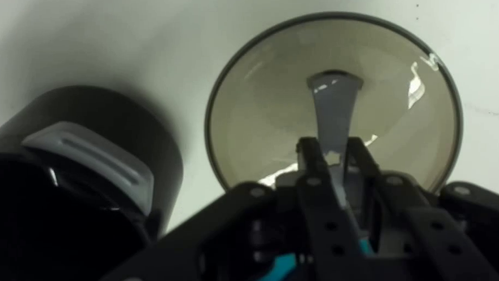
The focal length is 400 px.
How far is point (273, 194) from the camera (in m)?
0.121
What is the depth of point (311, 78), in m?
0.162
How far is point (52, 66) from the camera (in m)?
0.247
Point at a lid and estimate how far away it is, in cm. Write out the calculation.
Position in the image: (407, 113)
Edges: (209, 99), (459, 101)
Span in the image = sqrt((459 - 209)^2 + (101 - 99)^2) = 250 px
True span ≈ 10.4 cm
Distance from the camera = focal length * true span / span in the image = 400 * 10.4 / 250 = 16.6 cm
